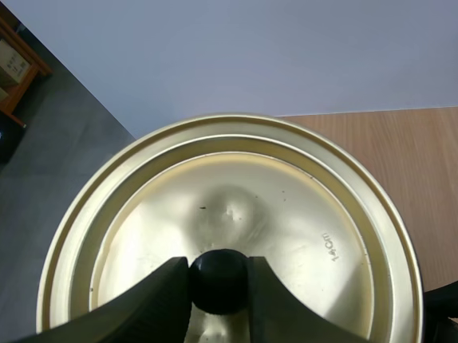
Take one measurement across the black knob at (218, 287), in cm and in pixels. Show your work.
Real size ≈ 2.4 cm
Endpoints: (216, 249), (220, 315)
Size in pixels = √((220 - 216)² + (315 - 249)²) = 66 px
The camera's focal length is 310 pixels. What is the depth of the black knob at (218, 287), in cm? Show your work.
Depth = focal length · real size / size in pixels = 310 · 2.4 / 66 = 11.3 cm
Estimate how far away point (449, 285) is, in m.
0.195
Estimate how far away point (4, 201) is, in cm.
173.1
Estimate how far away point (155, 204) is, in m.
0.159
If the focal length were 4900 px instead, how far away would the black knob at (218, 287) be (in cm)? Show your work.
Depth = focal length · real size / size in pixels = 4900 · 2.4 / 66 = 178.2 cm
